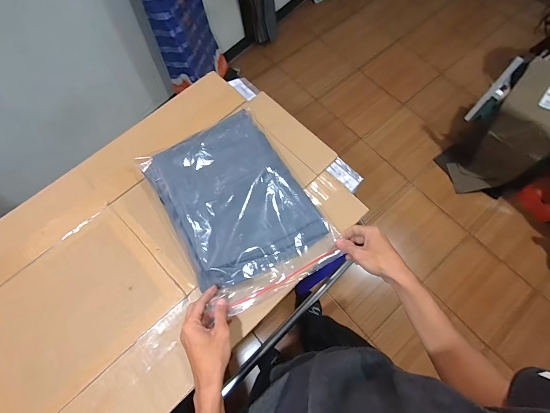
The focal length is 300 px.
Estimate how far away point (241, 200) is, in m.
0.588
